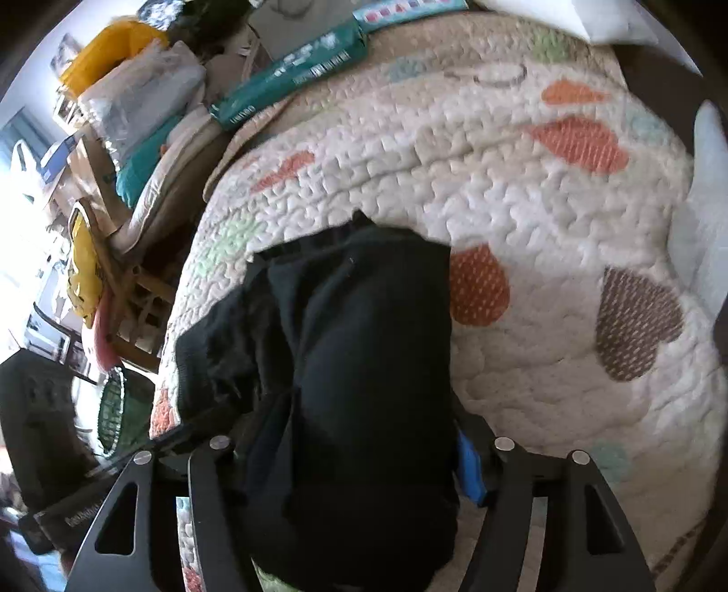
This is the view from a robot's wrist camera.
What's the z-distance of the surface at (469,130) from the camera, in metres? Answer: That's 0.191m.
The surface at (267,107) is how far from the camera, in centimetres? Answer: Looks like 38.4cm.
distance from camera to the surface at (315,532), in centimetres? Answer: Around 6.2cm.
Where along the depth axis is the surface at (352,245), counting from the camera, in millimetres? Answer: 132mm, roughly.
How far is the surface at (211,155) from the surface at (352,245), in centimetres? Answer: 51.6cm or so.
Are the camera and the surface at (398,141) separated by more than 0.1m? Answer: Yep
